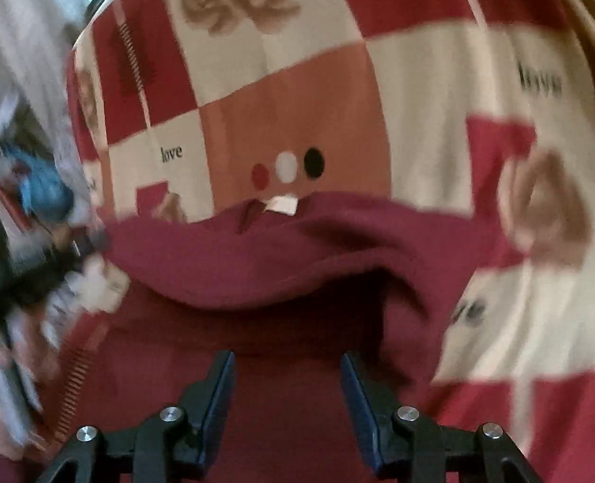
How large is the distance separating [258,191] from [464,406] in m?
0.328

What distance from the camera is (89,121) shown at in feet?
1.612

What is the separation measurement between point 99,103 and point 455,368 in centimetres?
69.6

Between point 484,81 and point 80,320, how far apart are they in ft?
2.320

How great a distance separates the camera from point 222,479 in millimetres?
128

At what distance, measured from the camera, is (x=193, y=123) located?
389 mm

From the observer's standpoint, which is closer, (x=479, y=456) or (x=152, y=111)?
(x=479, y=456)

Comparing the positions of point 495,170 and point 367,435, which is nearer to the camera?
point 367,435

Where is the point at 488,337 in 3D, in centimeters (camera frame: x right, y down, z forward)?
(11.5, 5.2, 14.0)

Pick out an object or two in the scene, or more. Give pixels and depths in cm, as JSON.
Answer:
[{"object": "bedspread", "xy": [328, 90], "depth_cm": 28.7}]

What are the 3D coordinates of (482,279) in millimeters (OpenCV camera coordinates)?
(128, 22, 172)

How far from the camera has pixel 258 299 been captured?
177mm

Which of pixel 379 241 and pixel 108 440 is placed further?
pixel 379 241

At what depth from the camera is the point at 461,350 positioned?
14.4cm

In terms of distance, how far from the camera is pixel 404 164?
0.263 m

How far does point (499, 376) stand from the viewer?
0.121 metres

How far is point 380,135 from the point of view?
0.272 m

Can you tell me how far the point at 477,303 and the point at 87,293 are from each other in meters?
0.660
